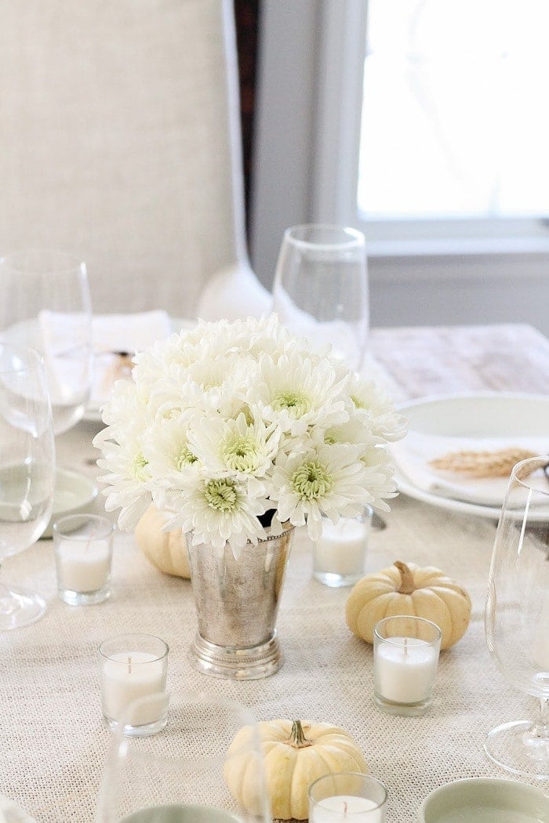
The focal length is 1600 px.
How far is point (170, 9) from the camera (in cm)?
188.0
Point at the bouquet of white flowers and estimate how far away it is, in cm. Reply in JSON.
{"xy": [245, 434], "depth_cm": 97.0}
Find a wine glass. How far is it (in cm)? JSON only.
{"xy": [325, 288], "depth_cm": 132.8}
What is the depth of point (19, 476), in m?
1.08
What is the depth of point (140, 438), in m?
0.99
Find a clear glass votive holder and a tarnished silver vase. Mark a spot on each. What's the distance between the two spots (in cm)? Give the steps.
Clear glass votive holder: at (134, 683), depth: about 96.5 cm
Tarnished silver vase: at (238, 607), depth: about 104.0 cm
Offset in the image plane: about 7.1 cm
Depth offset = 104.0 - 96.5 = 7.5 cm
Total distance = sqrt(offset in the image plane^2 + depth offset^2) = sqrt(7.1^2 + 7.5^2) = 10.3 cm
